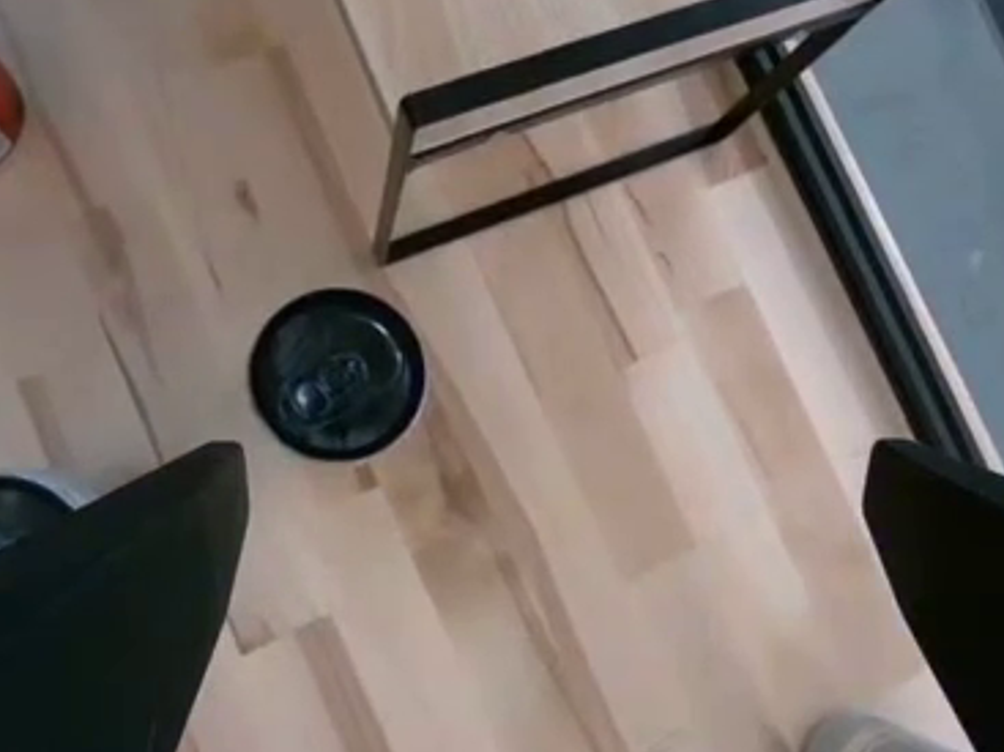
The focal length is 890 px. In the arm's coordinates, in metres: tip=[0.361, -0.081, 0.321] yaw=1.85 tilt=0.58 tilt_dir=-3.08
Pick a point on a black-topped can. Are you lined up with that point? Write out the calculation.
Black-topped can: at (340, 376)
Where the gripper would land: (423, 511)
Offset right in the picture ≈ -0.036 m
Offset up in the picture ≈ 0.039 m
Picture right, in the arm's axes = (cos(yaw), sin(yaw)) = (cos(1.85), sin(1.85)) = (-0.276, 0.961)
Picture up, in the arm's axes = (-sin(yaw), cos(yaw)) = (-0.961, -0.276)
Move = offset right × picture right + offset up × picture up = -0.036 × (-0.276, 0.961) + 0.039 × (-0.961, -0.276) = (-0.028, -0.045) m
New position = tip + move = (0.361, -0.081) + (-0.028, -0.045) = (0.333, -0.126) m
Distance to move = √((-0.028)² + (-0.045)²) = 0.053 m
Lined up (within 0.02 m)? 0.053 ≥ 0.02, so no
